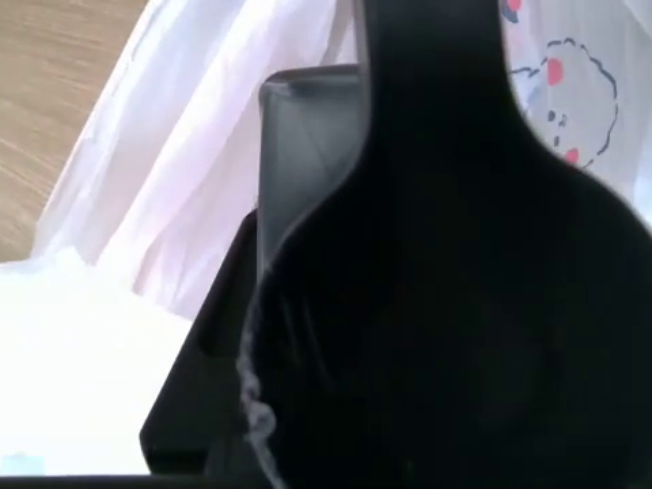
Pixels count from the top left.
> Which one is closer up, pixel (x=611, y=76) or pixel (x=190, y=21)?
Pixel (x=611, y=76)
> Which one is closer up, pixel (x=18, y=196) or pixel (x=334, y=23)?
Pixel (x=334, y=23)
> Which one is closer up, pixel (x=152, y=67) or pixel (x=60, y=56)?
Pixel (x=152, y=67)
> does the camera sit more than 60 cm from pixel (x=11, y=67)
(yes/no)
No
